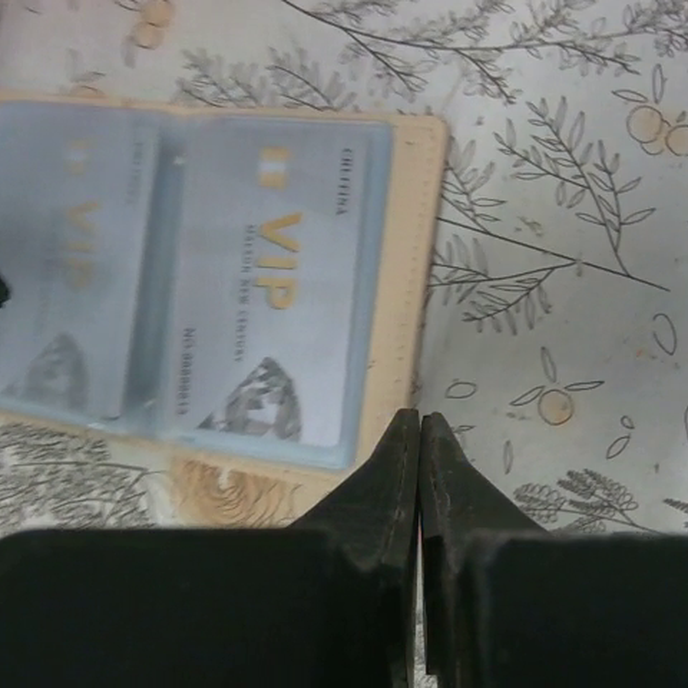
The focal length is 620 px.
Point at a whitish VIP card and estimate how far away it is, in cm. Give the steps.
Location: (75, 158)
Edge pixels: (38, 410), (79, 104)
Size in pixels = √((79 - 38)² + (410 - 104)²) = 309 px
Physical size ≈ 9.4 cm
Distance = focal length × physical size / size in pixels = 620 × 9.4 / 309 = 18.9 cm
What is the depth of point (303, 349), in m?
0.17
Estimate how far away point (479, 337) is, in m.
0.17
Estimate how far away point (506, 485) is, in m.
0.17
